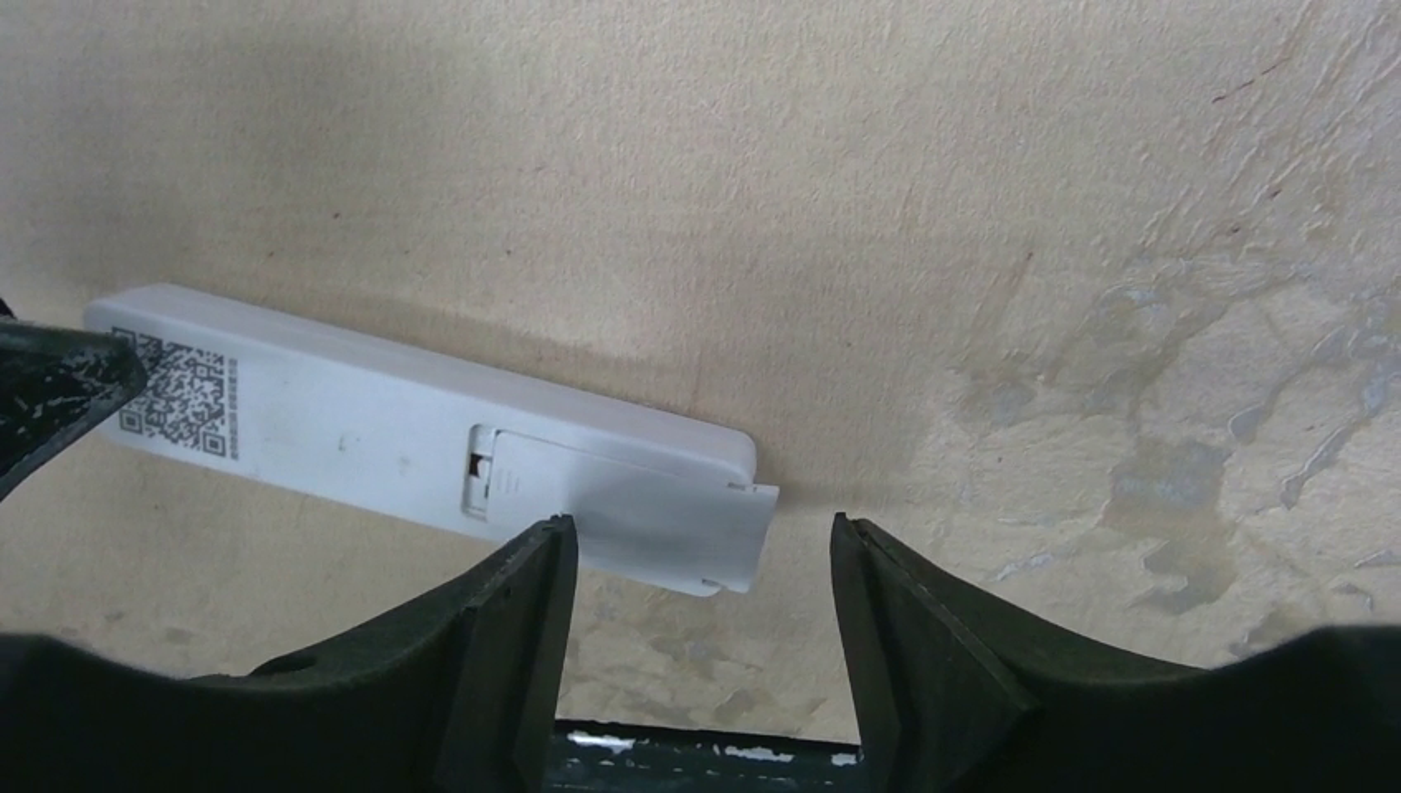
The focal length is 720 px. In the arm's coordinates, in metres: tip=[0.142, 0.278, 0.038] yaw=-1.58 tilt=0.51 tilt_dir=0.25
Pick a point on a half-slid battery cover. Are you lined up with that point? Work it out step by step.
Half-slid battery cover: at (669, 521)
Spot straight below the gripper: (709, 516)
Offset right in the image ≈ -0.009 m
Offset up in the image ≈ -0.001 m
Image right, in the arm's axes = (cos(yaw), sin(yaw)) = (cos(-1.58), sin(-1.58)) = (-0.009, -1.000)
Image up, in the arm's axes = (-sin(yaw), cos(yaw)) = (1.000, -0.009)
Move = offset right × image right + offset up × image up = -0.009 × (-0.009, -1.000) + (-0.001) × (1.000, -0.009) = (-0.001, 0.009) m
Goal = tip + move = (0.142, 0.278) + (-0.001, 0.009) = (0.141, 0.287) m
Distance to move = √((-0.001)² + 0.009²) = 0.009 m
Lined up (within 0.02 m)? 0.009 < 0.02, so yes
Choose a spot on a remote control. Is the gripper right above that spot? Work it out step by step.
Remote control: at (380, 430)
Spot straight below the gripper: (709, 516)
Offset right in the image ≈ -0.071 m
Offset up in the image ≈ 0.017 m
Image right, in the arm's axes = (cos(yaw), sin(yaw)) = (cos(-1.58), sin(-1.58)) = (-0.009, -1.000)
Image up, in the arm's axes = (-sin(yaw), cos(yaw)) = (1.000, -0.009)
Move = offset right × image right + offset up × image up = -0.071 × (-0.009, -1.000) + 0.017 × (1.000, -0.009) = (0.018, 0.071) m
Goal = tip + move = (0.142, 0.278) + (0.018, 0.071) = (0.160, 0.349) m
Distance to move = √(0.018² + 0.071²) = 0.073 m
Lined up (within 0.02 m)? 0.073 ≥ 0.02, so no
